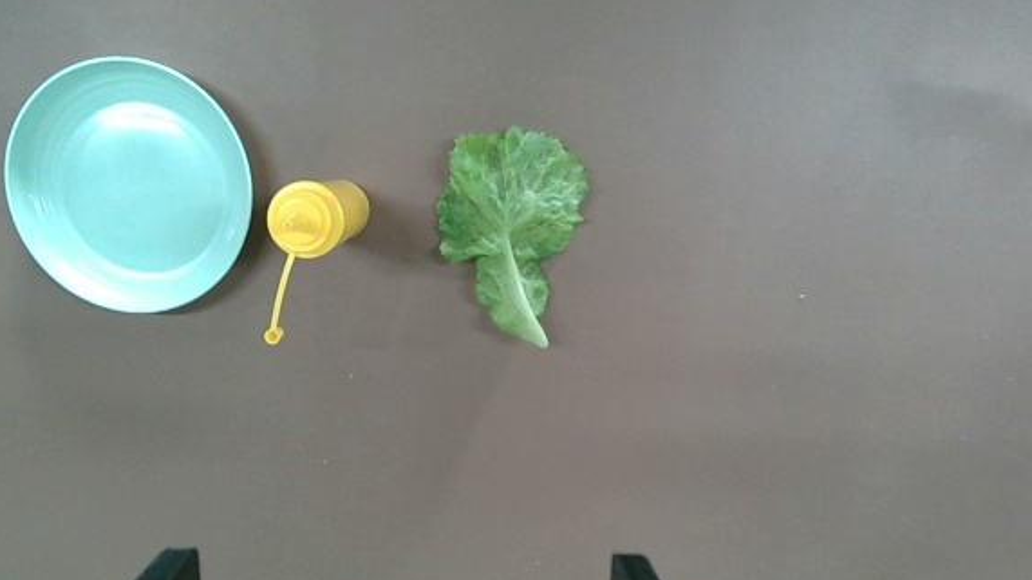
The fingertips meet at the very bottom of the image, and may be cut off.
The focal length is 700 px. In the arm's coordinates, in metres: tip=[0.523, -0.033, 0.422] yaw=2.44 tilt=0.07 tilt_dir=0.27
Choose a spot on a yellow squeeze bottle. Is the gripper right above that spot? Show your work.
Yellow squeeze bottle: at (317, 215)
Where the gripper would land: (461, 296)
Offset right in the picture ≈ -0.082 m
Offset up in the picture ≈ 0.074 m
Picture right, in the arm's axes = (cos(yaw), sin(yaw)) = (cos(2.44), sin(2.44)) = (-0.764, 0.645)
Picture up, in the arm's axes = (-sin(yaw), cos(yaw)) = (-0.645, -0.764)
Move = offset right · picture right + offset up · picture up = -0.082 · (-0.764, 0.645) + 0.074 · (-0.645, -0.764) = (0.015, -0.109) m
Target = tip + move = (0.523, -0.033) + (0.015, -0.109) = (0.538, -0.142) m
Distance to move = √(0.015² + (-0.109)²) = 0.110 m
Lined up (within 0.02 m)? 0.110 ≥ 0.02, so no
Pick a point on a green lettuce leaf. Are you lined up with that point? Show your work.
Green lettuce leaf: at (508, 212)
Where the gripper would land: (461, 296)
Offset right in the picture ≈ 0.038 m
Offset up in the picture ≈ 0.069 m
Picture right, in the arm's axes = (cos(yaw), sin(yaw)) = (cos(2.44), sin(2.44)) = (-0.764, 0.645)
Picture up, in the arm's axes = (-sin(yaw), cos(yaw)) = (-0.645, -0.764)
Move = offset right · picture right + offset up · picture up = 0.038 · (-0.764, 0.645) + 0.069 · (-0.645, -0.764) = (-0.074, -0.028) m
Target = tip + move = (0.523, -0.033) + (-0.074, -0.028) = (0.449, -0.061) m
Distance to move = √((-0.074)² + (-0.028)²) = 0.079 m
Lined up (within 0.02 m)? 0.079 ≥ 0.02, so no
